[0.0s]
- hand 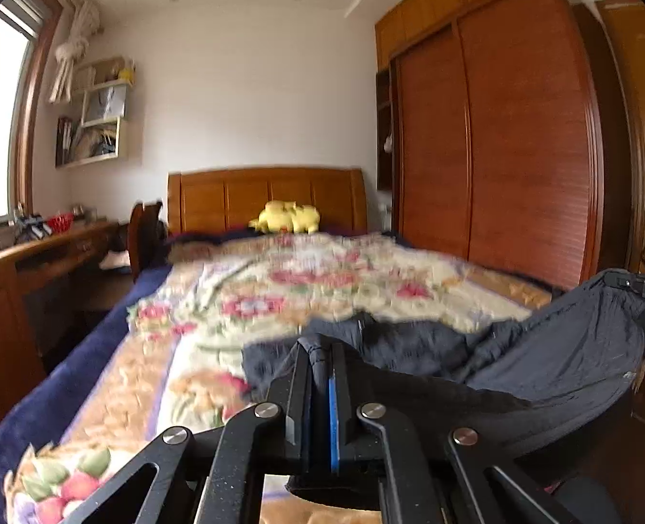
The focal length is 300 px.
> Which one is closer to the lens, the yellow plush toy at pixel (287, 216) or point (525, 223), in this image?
point (525, 223)
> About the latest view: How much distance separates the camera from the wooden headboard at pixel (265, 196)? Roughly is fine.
2.0 meters
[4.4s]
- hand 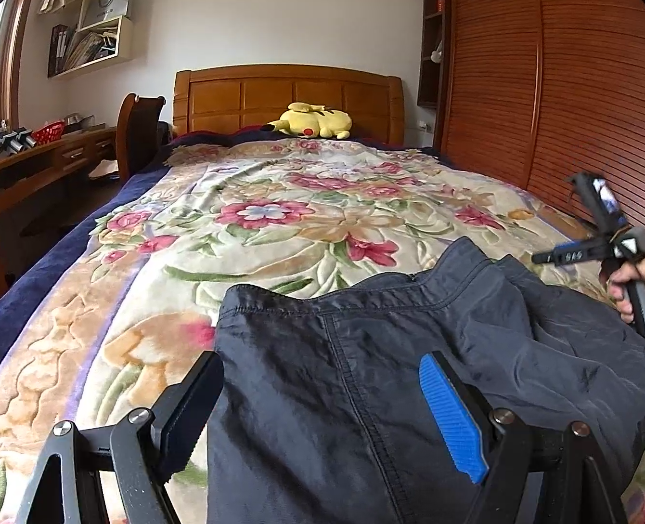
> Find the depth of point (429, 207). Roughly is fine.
0.7 meters
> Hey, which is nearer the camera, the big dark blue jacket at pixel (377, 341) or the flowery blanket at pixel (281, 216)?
the big dark blue jacket
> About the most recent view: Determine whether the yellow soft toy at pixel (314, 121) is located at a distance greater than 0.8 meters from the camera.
yep
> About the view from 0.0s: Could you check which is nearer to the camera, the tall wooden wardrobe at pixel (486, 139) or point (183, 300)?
point (183, 300)
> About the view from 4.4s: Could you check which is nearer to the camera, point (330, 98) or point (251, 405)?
point (251, 405)
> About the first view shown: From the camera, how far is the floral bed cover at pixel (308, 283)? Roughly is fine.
1.1 meters
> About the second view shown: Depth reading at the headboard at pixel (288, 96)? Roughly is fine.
1.5 meters
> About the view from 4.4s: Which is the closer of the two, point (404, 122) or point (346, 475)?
point (346, 475)
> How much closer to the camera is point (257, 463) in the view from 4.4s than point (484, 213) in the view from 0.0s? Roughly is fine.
1.1 meters
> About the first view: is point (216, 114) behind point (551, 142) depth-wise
yep
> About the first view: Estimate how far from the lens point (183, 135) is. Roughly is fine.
1.8 meters
